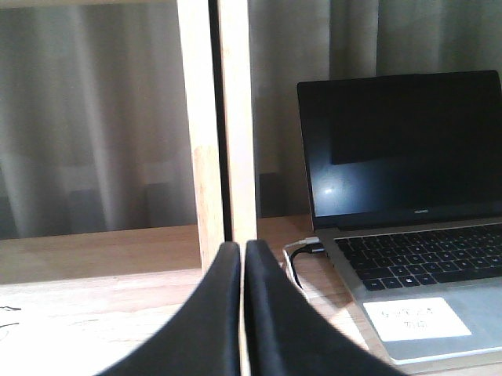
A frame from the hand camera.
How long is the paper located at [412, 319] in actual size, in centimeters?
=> 8.0 centimeters
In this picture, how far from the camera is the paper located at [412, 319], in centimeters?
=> 35.7 centimeters
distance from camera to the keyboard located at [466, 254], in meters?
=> 0.447 meters
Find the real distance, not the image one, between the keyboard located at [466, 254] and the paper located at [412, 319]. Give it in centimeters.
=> 14.2 centimeters
